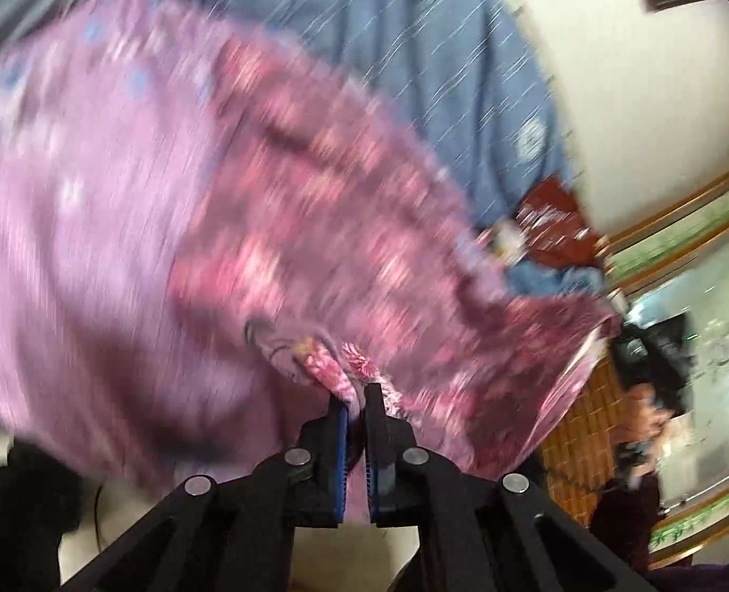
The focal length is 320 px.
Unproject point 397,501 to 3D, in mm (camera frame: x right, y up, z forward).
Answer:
(8, -49, 67)

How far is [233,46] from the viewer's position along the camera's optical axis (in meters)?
0.239

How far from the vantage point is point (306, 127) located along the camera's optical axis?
0.904 ft

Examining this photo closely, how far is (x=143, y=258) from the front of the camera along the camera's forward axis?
140 mm

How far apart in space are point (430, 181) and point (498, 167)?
28.7 centimetres

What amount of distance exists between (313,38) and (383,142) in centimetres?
23.4

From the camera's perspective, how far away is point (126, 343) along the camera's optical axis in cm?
12.3

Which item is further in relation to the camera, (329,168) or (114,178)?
(329,168)

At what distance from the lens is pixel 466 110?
57.9cm

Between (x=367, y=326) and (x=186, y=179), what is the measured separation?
0.178 metres

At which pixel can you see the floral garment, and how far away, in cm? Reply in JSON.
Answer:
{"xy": [329, 239], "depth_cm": 26.1}

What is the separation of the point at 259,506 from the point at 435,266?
0.393 m

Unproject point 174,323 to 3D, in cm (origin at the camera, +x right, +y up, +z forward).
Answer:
(-9.6, -1.3, 14.4)

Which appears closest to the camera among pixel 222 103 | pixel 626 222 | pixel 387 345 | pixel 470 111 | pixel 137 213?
pixel 137 213

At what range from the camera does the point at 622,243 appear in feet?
5.152

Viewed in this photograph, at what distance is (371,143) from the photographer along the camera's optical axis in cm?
35.8

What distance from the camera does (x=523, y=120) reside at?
64.5cm
